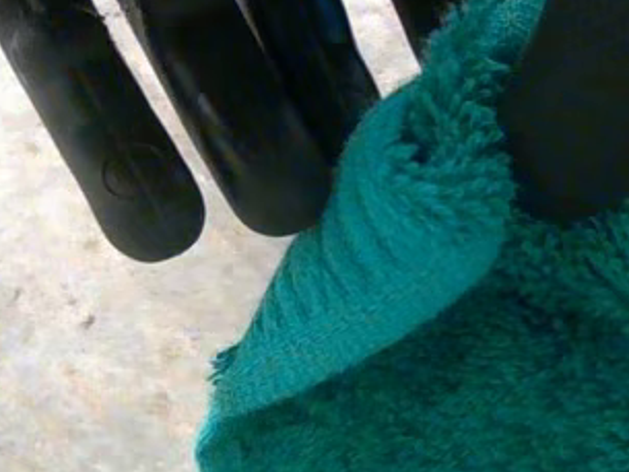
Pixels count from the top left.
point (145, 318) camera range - 650 mm.
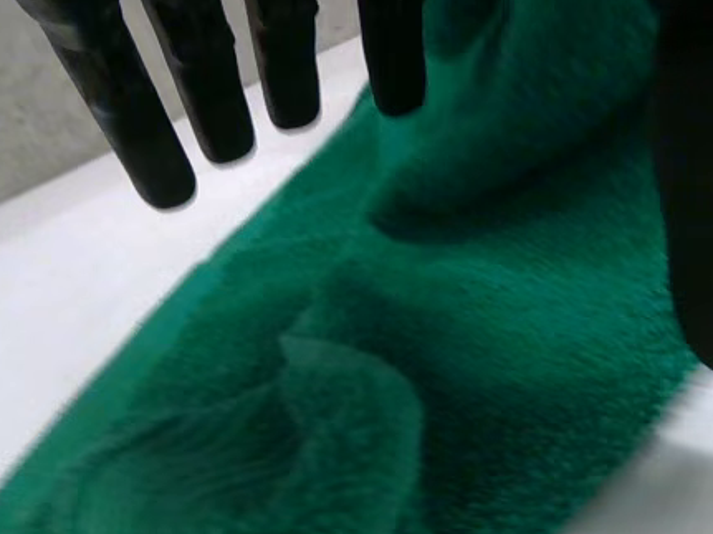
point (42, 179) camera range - 618 mm.
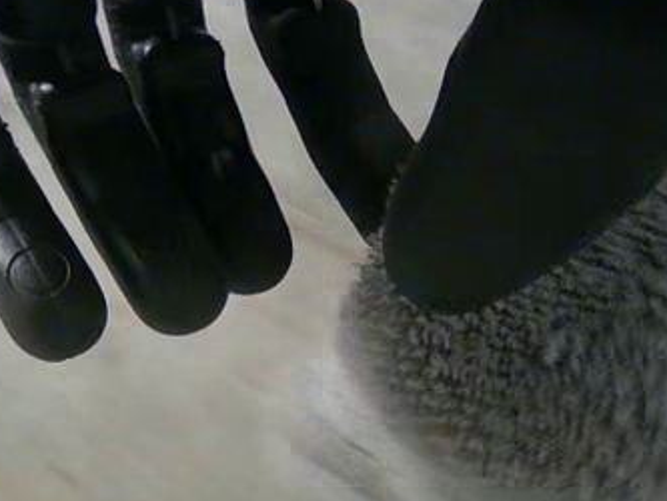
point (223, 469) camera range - 570 mm.
